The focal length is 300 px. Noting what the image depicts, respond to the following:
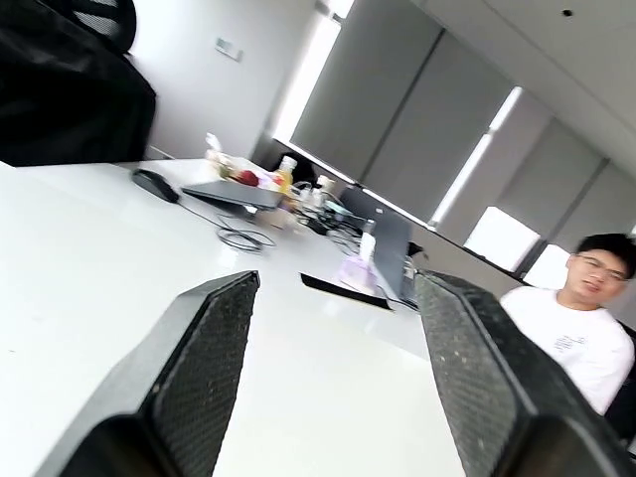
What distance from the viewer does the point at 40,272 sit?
0.304 metres

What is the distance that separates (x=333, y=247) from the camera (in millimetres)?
1107

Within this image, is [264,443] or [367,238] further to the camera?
[367,238]

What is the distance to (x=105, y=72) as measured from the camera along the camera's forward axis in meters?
0.608

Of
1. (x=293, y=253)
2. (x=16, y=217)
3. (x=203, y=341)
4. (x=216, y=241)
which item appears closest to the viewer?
(x=203, y=341)

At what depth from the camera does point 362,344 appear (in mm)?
538

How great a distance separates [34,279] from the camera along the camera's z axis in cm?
29.3

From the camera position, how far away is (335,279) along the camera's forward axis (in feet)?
2.592

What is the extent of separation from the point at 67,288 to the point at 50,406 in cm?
14.1

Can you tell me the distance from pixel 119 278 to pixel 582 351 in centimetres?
124.3

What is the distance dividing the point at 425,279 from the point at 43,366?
292mm

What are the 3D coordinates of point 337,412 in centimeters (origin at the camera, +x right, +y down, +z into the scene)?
(1.0, 18.0, 35.2)

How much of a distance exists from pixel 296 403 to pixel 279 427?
0.041 m

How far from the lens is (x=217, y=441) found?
0.070 metres

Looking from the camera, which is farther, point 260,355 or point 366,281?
point 366,281

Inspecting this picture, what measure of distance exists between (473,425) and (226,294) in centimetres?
6.4

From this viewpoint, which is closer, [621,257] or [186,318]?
[186,318]

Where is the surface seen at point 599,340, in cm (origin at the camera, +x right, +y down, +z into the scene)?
(84.8, 25.5, 94.0)

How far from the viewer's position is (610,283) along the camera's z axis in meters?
0.915

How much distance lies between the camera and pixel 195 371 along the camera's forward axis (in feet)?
0.201

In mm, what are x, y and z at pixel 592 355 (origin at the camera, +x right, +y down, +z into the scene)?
(824, 301, 939)

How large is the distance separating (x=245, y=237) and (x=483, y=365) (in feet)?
2.245

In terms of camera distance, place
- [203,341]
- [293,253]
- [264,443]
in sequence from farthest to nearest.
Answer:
[293,253]
[264,443]
[203,341]
